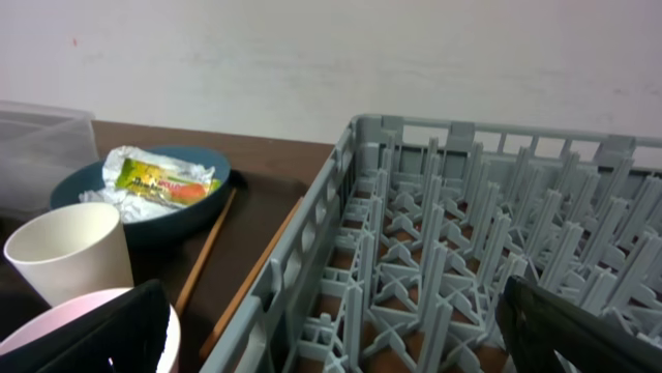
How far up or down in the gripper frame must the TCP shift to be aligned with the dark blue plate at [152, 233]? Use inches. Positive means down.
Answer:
4.8
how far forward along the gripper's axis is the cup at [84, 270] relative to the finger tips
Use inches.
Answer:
4.8
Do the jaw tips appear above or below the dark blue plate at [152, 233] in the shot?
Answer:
Below
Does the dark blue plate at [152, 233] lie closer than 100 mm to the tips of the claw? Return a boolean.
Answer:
False
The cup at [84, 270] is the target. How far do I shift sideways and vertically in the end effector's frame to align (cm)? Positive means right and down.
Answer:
-17.8, 8.6
